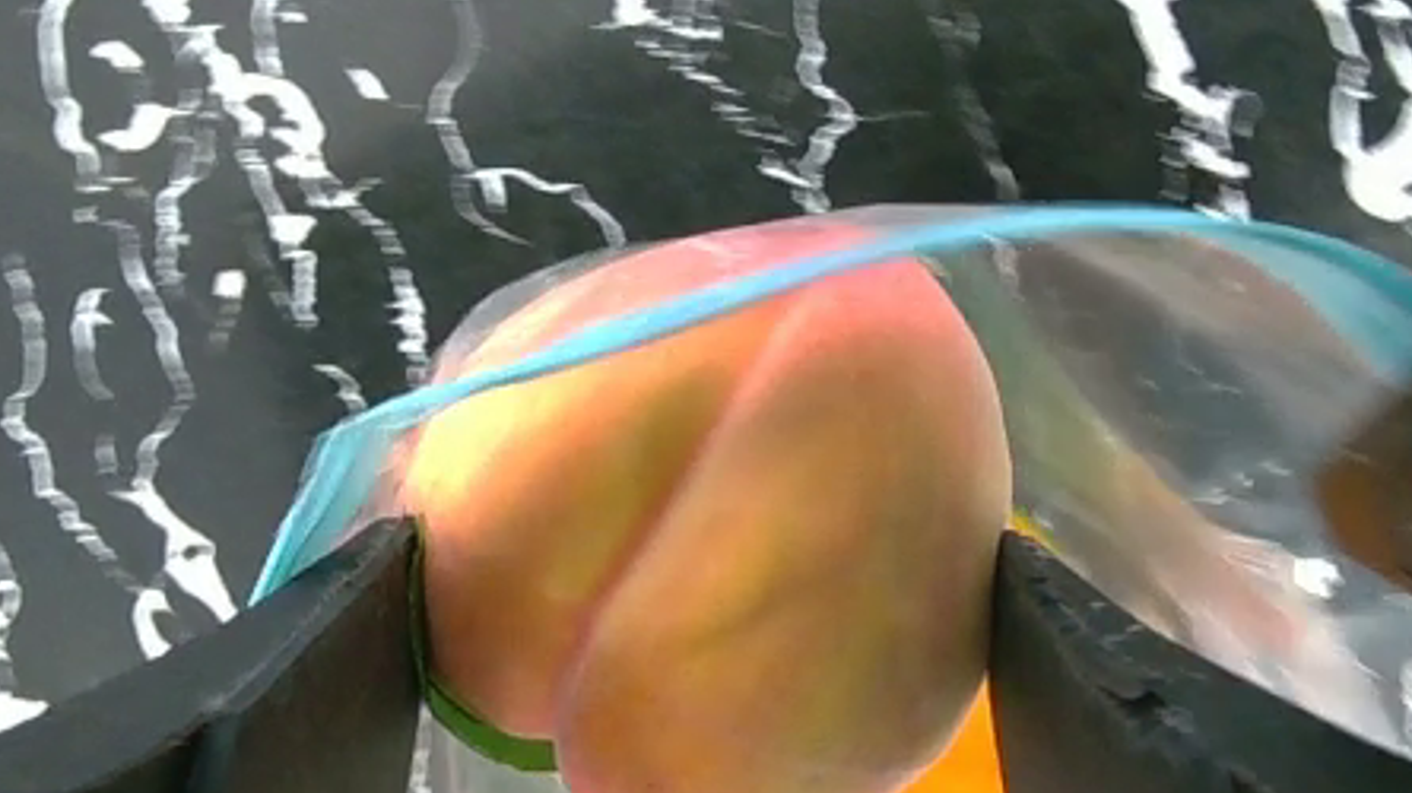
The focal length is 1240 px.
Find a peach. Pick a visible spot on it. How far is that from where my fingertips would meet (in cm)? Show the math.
Where the fingertips would meet: at (712, 575), depth: about 14.9 cm
Peach: at (712, 543), depth: about 12.2 cm
Forward = object depth - fingertip depth = 12.2 - 14.9 = -2.7 cm
Right of the fingertips: about 0.0 cm
Down from the fingertips: about -0.7 cm
Straight-line distance = sqrt(forward^2 + right^2 + down^2) = sqrt((-2.7)^2 + 0.0^2 + (-0.7)^2) = 2.8 cm
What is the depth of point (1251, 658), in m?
0.26
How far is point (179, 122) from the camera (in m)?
0.31
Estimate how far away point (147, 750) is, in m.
0.08
